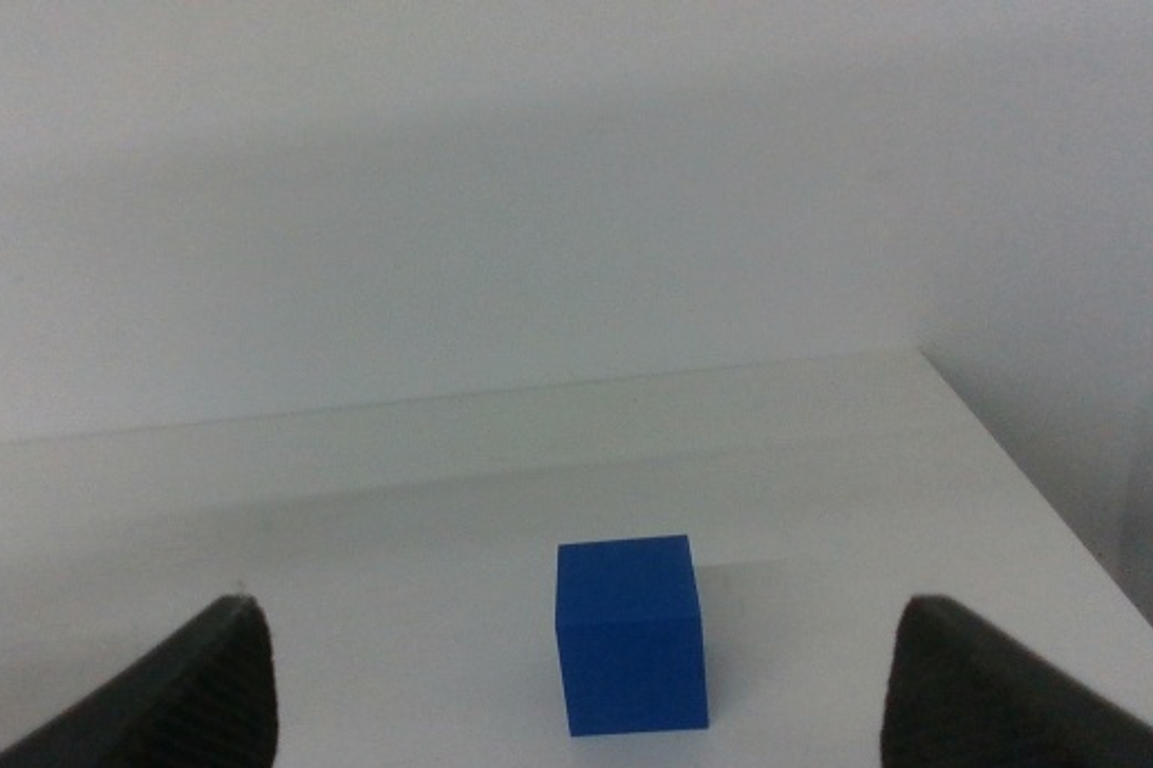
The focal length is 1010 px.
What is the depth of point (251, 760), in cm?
10.9
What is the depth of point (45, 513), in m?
0.58
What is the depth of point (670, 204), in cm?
62.1
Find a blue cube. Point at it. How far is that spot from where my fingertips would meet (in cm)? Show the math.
Where the fingertips would meet: pixel (583, 670), depth ≈ 11.9 cm
Blue cube: pixel (632, 637), depth ≈ 34.1 cm
Ahead = object depth - fingertip depth = 34.1 - 11.9 = 22.2 cm
Right of the fingertips ≈ 2.9 cm
Down from the fingertips ≈ 4.8 cm
Distance = √(ahead² + right² + down²) = √(22.2² + 2.9² + 4.8²) = 22.9 cm
